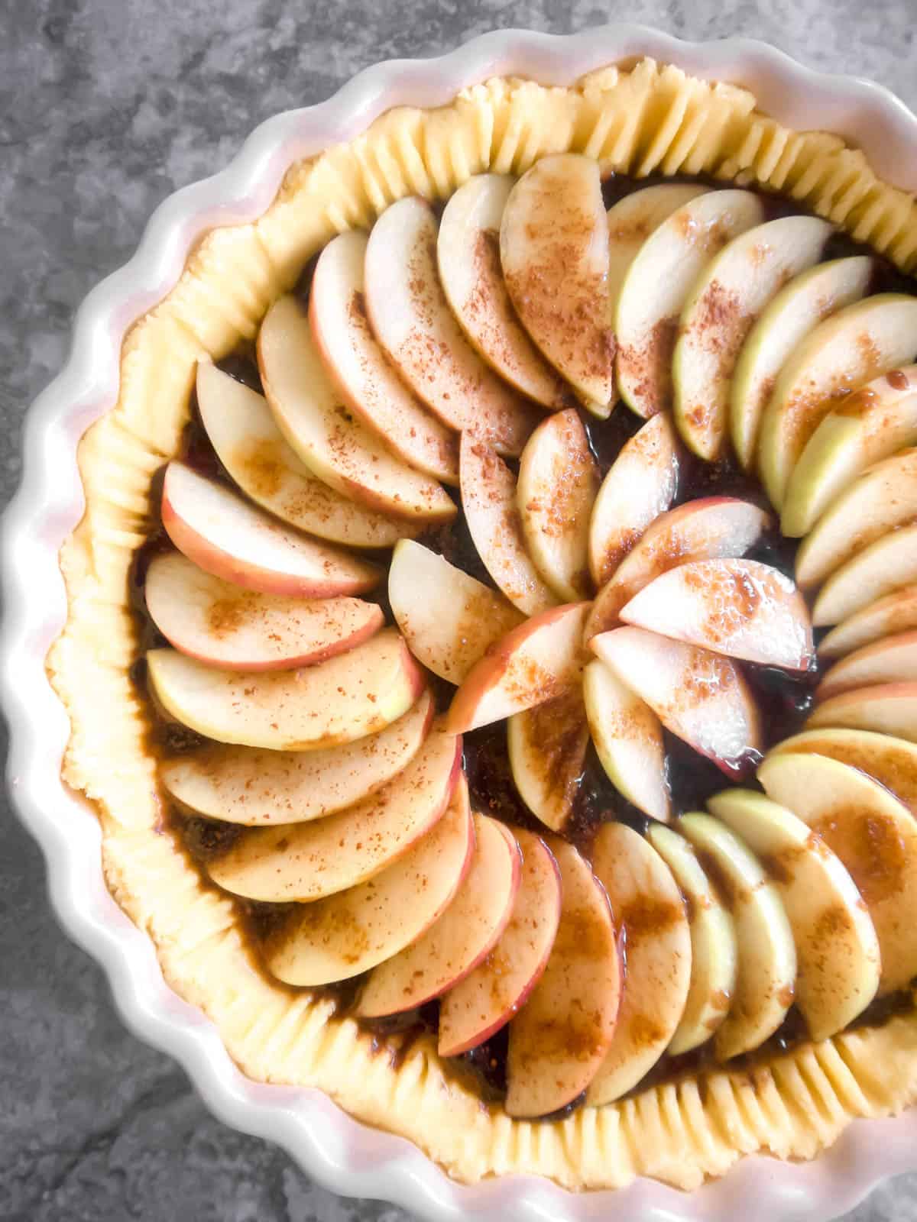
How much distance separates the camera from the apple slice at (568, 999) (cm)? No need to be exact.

41 cm

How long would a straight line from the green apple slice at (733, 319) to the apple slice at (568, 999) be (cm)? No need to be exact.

18 cm

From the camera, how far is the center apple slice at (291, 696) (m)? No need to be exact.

0.41 m

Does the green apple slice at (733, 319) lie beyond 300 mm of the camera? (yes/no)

yes

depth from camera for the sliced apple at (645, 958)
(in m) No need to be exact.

0.41 m

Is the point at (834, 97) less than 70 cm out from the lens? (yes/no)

yes

